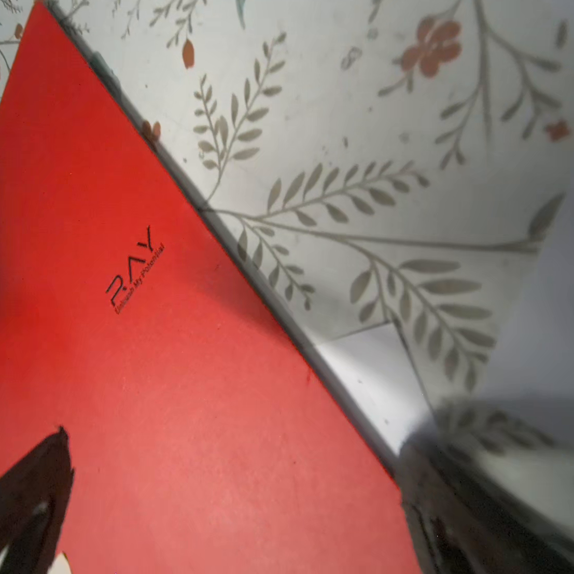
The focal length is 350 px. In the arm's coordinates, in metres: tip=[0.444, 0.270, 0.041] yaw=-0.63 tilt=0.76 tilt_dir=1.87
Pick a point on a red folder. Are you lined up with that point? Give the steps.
Red folder: pixel (121, 337)
Going straight down, the gripper lands at: (284, 414)
Gap right in the picture ≈ -0.085 m
Gap up in the picture ≈ 0.012 m
Picture right, in the arm's axes = (cos(yaw), sin(yaw)) = (cos(-0.63), sin(-0.63)) = (0.808, -0.589)
Picture up, in the arm's axes = (-sin(yaw), cos(yaw)) = (0.589, 0.808)
Move = gap right × picture right + gap up × picture up = -0.085 × (0.808, -0.589) + 0.012 × (0.589, 0.808) = (-0.062, 0.060) m
Goal = tip + move = (0.444, 0.270) + (-0.062, 0.060) = (0.382, 0.330) m
Distance to move = √((-0.062)² + 0.060²) = 0.086 m
Lined up (within 0.02 m)? 0.086 ≥ 0.02, so no
